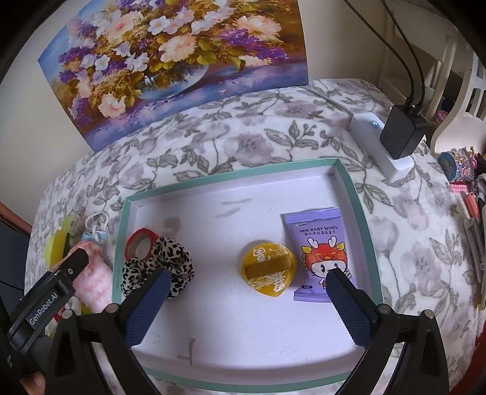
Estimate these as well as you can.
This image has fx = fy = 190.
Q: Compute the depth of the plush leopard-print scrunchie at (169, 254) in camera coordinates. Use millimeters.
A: 175 millimeters
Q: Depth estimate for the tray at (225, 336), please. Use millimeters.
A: 163 millimeters
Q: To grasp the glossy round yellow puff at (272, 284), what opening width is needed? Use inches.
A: 2.0 inches
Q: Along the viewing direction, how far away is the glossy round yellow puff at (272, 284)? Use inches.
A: 6.4 inches
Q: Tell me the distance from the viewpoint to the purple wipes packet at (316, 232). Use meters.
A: 0.175 meters
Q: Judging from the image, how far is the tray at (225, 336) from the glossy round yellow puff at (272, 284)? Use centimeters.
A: 7.8 centimeters
